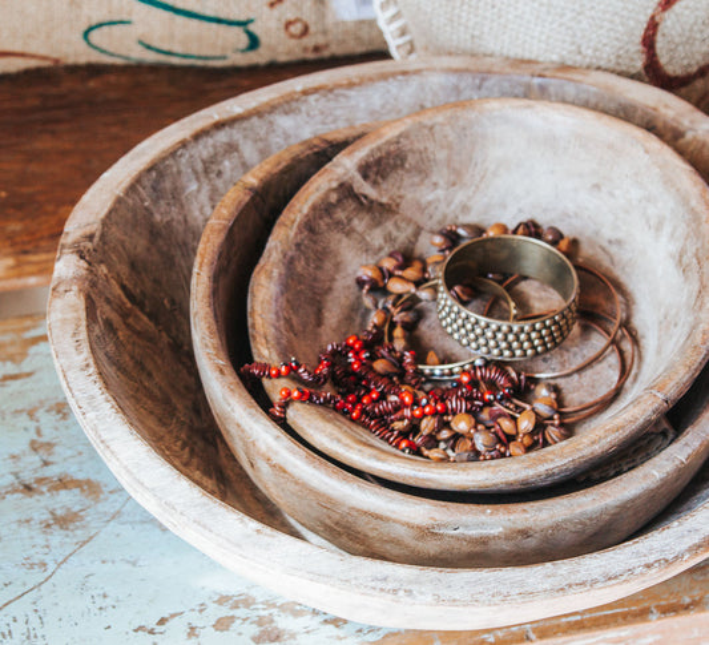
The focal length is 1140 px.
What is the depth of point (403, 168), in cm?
62.0
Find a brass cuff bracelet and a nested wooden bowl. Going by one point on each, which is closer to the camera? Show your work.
Brass cuff bracelet: at (507, 265), depth ≈ 63.5 cm
Nested wooden bowl: at (347, 492), depth ≈ 46.3 cm
Comparison: 46.3 < 63.5
Answer: nested wooden bowl
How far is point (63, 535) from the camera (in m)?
0.532
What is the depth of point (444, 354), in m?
0.604
